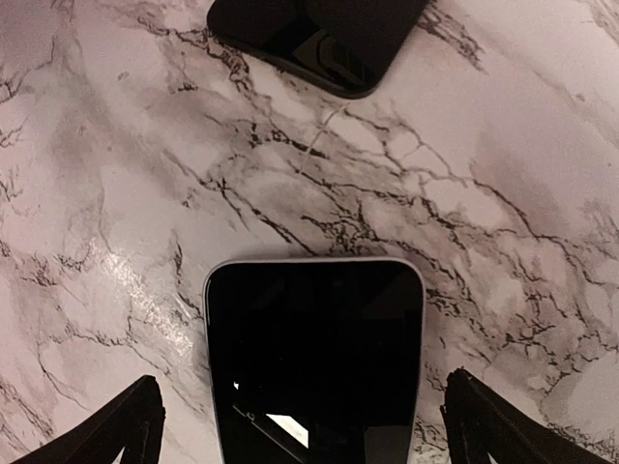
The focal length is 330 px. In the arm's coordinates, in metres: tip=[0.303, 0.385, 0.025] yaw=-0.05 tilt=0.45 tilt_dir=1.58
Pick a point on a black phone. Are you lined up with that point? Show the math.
Black phone: at (340, 43)
Where the gripper would land: (305, 387)
Offset right in the picture: about 0.014 m
Offset up in the picture: about 0.117 m
Picture right, in the arm's axes = (cos(yaw), sin(yaw)) = (cos(-0.05), sin(-0.05)) = (0.999, -0.050)
Picture up, in the arm's axes = (-sin(yaw), cos(yaw)) = (0.050, 0.999)
Move = offset right * picture right + offset up * picture up = 0.014 * (0.999, -0.050) + 0.117 * (0.050, 0.999) = (0.020, 0.116) m
Target = tip + move = (0.303, 0.385) + (0.020, 0.116) = (0.323, 0.501) m
Distance to move = sqrt(0.020^2 + 0.116^2) = 0.118 m
Lined up (within 0.02 m)? 0.118 >= 0.02, so no
